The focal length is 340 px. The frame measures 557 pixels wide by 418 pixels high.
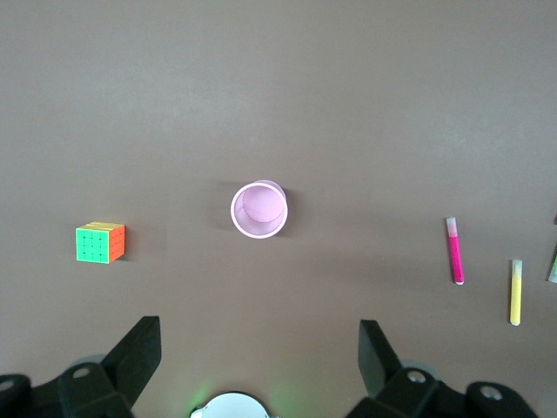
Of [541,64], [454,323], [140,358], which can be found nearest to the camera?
[140,358]

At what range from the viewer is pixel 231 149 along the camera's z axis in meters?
0.62

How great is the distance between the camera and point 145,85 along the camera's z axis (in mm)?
604

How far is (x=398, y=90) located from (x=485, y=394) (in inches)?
22.95

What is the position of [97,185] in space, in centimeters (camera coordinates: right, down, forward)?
(-34.9, -5.3, 63.9)

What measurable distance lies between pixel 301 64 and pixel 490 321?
2.006ft

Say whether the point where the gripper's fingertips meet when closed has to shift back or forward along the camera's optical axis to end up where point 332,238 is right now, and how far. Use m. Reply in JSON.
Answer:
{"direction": "forward", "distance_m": 0.478}

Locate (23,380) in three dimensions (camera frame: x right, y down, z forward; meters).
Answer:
(-0.077, 0.050, 0.100)

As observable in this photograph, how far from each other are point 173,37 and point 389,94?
15.45 inches

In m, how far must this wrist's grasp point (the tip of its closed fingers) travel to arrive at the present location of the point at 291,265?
0.49

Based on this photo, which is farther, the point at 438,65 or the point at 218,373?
the point at 218,373

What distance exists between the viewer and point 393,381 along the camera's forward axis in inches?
4.08

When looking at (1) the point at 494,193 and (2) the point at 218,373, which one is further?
(2) the point at 218,373

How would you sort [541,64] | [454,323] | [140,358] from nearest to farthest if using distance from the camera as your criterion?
[140,358], [541,64], [454,323]

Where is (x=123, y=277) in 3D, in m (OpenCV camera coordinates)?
(-0.316, 0.129, 0.671)

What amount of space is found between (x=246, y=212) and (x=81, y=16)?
44.8 centimetres

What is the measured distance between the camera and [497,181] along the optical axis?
0.61m

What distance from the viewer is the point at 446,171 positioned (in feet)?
2.01

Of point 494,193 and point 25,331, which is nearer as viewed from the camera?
point 494,193

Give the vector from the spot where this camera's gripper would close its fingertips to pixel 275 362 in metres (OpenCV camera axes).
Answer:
(-0.001, 0.247, 0.529)

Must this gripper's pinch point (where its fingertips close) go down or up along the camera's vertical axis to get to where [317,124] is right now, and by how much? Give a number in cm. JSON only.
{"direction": "up", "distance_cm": 22.1}

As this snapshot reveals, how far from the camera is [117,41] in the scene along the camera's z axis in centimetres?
59.1

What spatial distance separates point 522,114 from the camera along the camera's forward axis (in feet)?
1.94

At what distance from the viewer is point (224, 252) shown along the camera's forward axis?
655 millimetres

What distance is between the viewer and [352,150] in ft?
2.01

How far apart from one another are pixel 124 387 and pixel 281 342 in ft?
1.98

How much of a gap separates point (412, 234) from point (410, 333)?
7.97 inches
